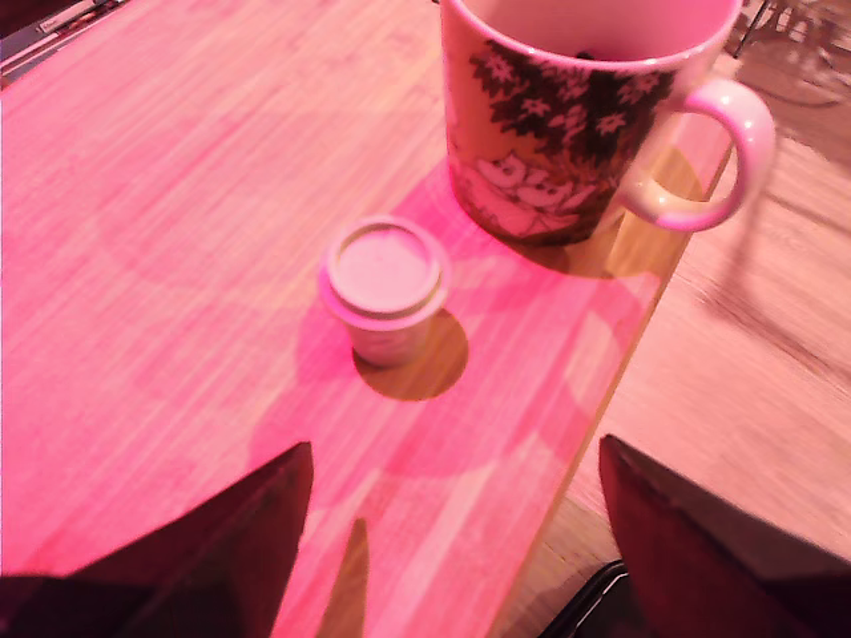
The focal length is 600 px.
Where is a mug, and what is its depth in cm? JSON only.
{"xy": [563, 87], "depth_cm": 15.2}
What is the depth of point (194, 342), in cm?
19.5
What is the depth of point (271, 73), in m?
0.26
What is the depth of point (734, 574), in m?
0.08
